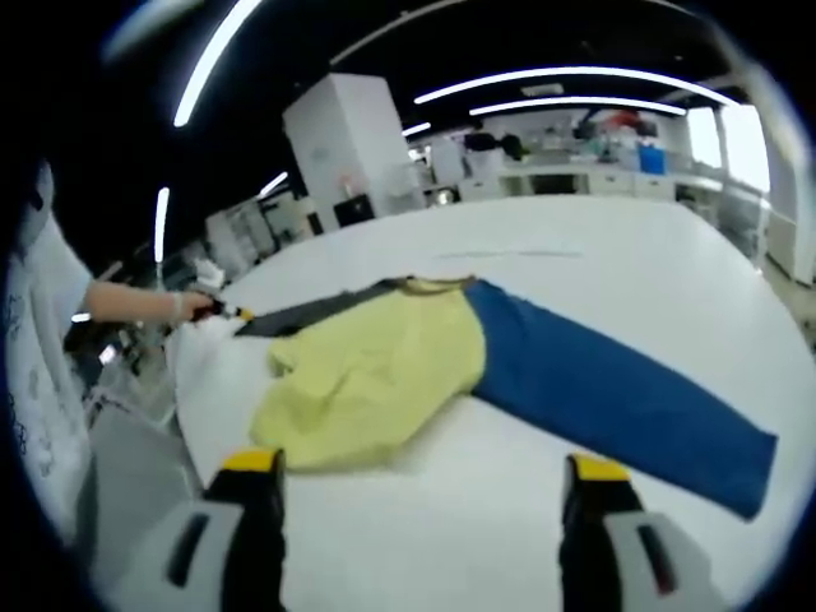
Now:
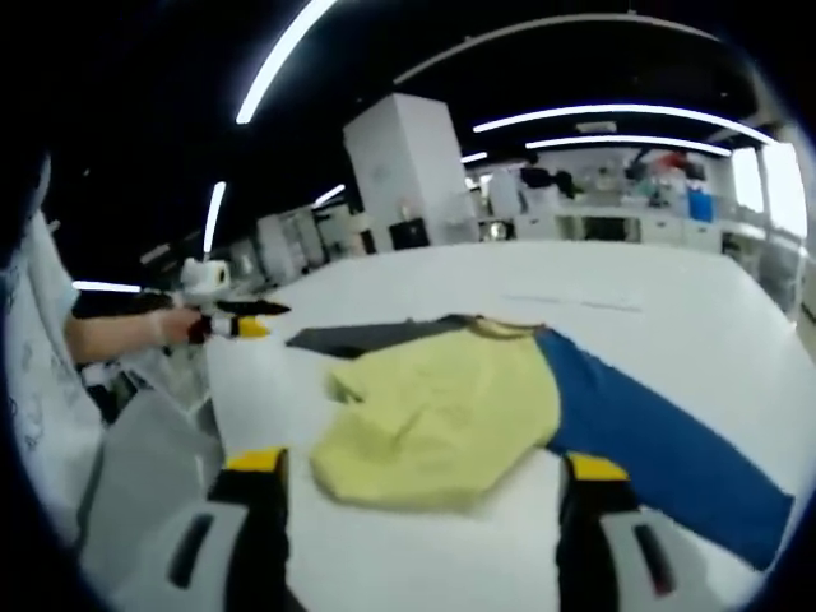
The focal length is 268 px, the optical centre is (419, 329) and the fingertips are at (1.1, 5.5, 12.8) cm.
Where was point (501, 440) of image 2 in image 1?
[423, 391]
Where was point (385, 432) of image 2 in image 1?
[313, 398]
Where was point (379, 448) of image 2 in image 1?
[309, 414]
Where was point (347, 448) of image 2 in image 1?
[281, 418]
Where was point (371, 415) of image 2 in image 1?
[301, 383]
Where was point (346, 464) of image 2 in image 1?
[282, 433]
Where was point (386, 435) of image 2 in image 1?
[315, 400]
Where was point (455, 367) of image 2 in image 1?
[383, 328]
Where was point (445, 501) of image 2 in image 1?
[368, 457]
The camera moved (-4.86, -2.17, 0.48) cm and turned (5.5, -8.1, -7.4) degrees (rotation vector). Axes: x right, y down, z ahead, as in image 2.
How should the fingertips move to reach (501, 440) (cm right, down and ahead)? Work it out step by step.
In image 1: (423, 391)
Lens distortion: too large to triangulate
Depth by eye ≈ 22.3 cm
Right of the camera ≈ 7.5 cm
Down from the camera ≈ 10.2 cm
From the fingertips = (right, down, depth) - fingertips = (7.5, 10.2, 22.3) - (1.1, 5.5, 12.8) = (6.4, 4.7, 9.5) cm
Between the fingers? no
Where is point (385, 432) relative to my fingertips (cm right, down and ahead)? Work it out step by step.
In image 1: (313, 398)
Lens distortion: too large to triangulate
Depth by eye ≈ 25.0 cm
Right of the camera ≈ -3.4 cm
Down from the camera ≈ 10.3 cm
From the fingertips = (right, down, depth) - fingertips = (-3.4, 10.3, 25.0) - (1.1, 5.5, 12.8) = (-4.5, 4.8, 12.2) cm
Between the fingers? no
